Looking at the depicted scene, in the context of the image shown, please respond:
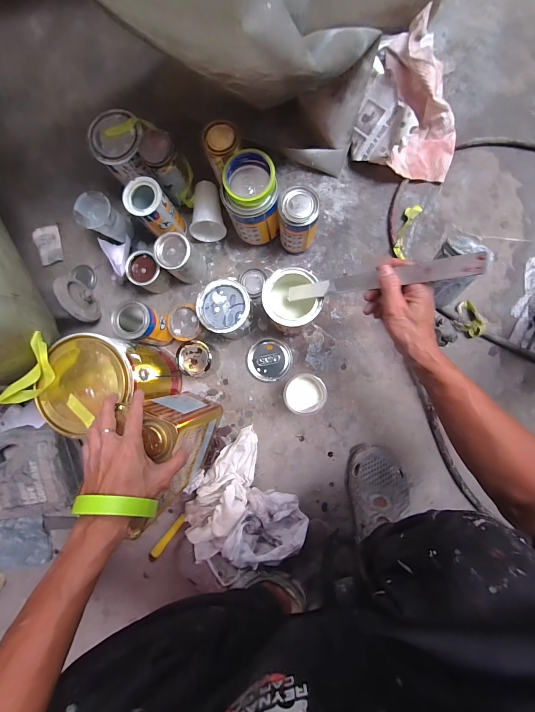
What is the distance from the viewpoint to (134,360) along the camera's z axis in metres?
0.484

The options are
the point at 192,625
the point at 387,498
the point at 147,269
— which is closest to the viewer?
the point at 192,625

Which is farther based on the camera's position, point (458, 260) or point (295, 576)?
point (295, 576)

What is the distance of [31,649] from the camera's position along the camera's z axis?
26.2cm

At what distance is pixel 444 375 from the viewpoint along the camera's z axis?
1.208ft

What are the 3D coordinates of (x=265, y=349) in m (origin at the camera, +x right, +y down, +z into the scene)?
(-0.005, -0.013, 0.645)

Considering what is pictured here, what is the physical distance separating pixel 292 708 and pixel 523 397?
65.3cm

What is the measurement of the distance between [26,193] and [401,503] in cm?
113.6

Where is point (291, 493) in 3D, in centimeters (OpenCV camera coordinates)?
(5.2, 29.3, 62.1)

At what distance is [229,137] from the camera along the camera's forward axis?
0.536m

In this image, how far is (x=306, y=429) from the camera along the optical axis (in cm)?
63.1

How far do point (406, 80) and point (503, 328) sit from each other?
544mm

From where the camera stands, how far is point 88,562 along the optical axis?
30.1cm

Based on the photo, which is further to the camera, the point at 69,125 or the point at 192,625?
the point at 69,125

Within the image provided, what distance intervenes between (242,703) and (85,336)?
1.553ft

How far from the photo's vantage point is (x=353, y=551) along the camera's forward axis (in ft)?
1.951

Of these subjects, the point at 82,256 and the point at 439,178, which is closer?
the point at 439,178

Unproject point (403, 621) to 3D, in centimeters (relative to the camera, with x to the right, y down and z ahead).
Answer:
(10.5, 20.6, 22.7)

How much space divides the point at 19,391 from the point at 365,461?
0.597 m

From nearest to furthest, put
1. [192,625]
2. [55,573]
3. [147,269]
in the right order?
1. [55,573]
2. [192,625]
3. [147,269]

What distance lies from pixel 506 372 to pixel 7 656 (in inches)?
32.49

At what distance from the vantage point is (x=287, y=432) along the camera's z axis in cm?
63.5

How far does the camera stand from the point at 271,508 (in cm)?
58.3
